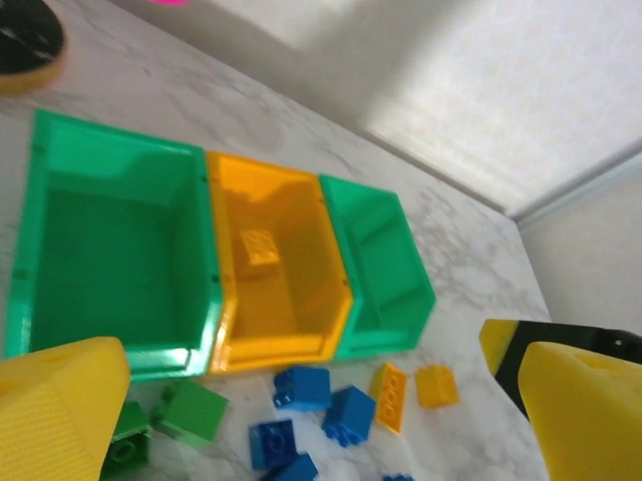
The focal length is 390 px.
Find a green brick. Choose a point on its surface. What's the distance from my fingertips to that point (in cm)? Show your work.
Where the fingertips would meet: at (323, 361), depth ~ 9.5 cm
Green brick: at (191, 413), depth ~ 27.3 cm
Forward = object depth - fingertip depth = 27.3 - 9.5 = 17.8 cm
Right of the fingertips ~ -9.1 cm
Down from the fingertips ~ 9.3 cm
Total distance = sqrt(forward**2 + right**2 + down**2) = sqrt(17.8**2 + (-9.1)**2 + 9.3**2) = 22.0 cm
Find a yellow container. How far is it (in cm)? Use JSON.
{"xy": [286, 286], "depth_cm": 41.1}
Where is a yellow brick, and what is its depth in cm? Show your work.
Location: (435, 380)
Edge pixels: (432, 366), (440, 405)
Apparent size = sqrt((440 - 432)**2 + (405 - 366)**2) = 40 px
Physical size ~ 4.1 cm
Distance = focal length * physical size / apparent size = 390 * 4.1 / 40 = 40.0 cm
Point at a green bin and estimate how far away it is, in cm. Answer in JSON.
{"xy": [116, 260], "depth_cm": 32.4}
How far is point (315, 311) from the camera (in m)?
0.375
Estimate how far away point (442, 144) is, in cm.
72.1
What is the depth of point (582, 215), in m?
0.809
